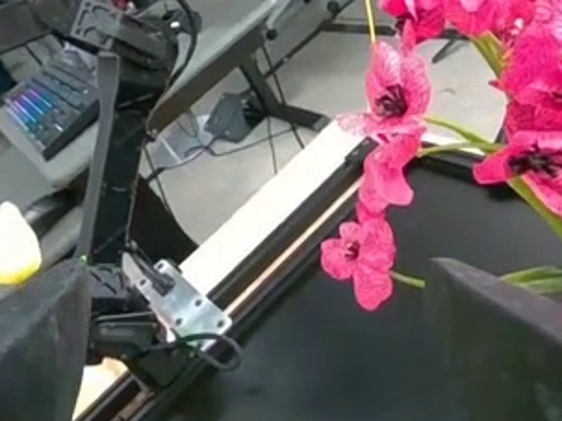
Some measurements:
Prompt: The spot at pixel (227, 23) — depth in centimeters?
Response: 100.4 cm

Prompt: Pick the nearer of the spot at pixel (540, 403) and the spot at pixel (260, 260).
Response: the spot at pixel (540, 403)

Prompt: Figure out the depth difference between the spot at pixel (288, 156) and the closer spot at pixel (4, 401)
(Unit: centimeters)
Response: 239.9 cm

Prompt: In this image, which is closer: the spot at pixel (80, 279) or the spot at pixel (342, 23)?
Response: the spot at pixel (80, 279)

